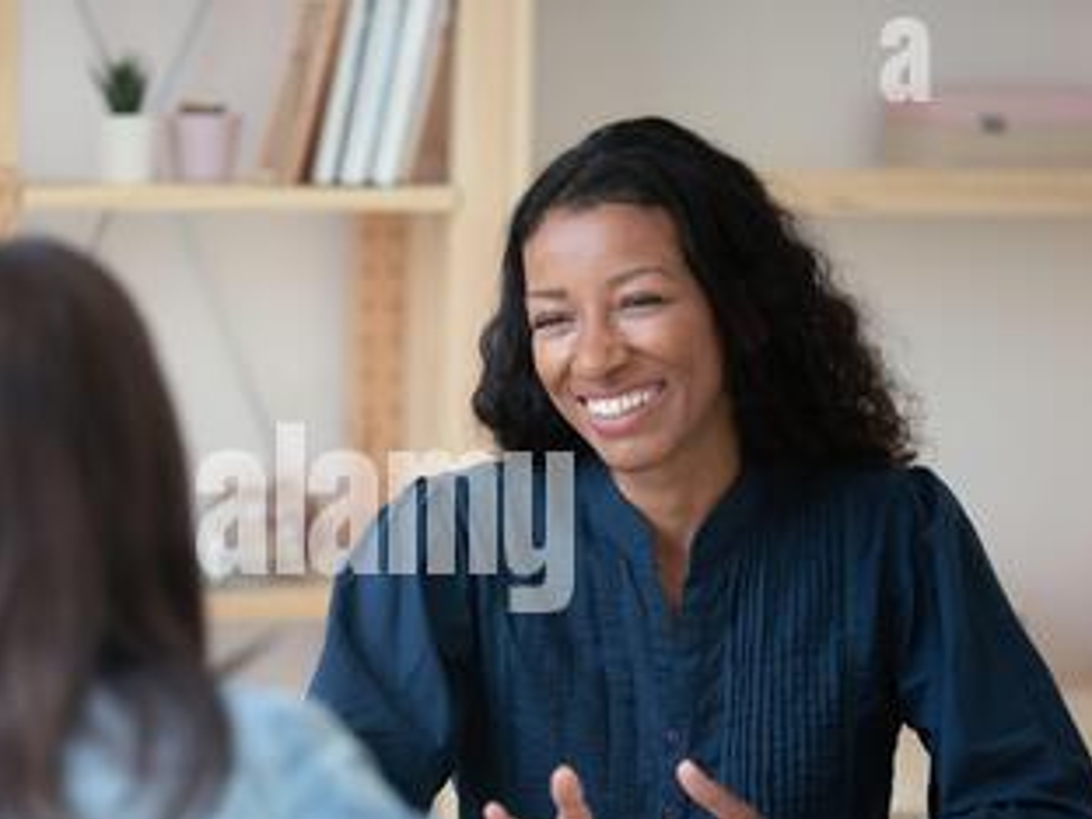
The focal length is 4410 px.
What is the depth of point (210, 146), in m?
4.997
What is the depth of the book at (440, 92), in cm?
512.6
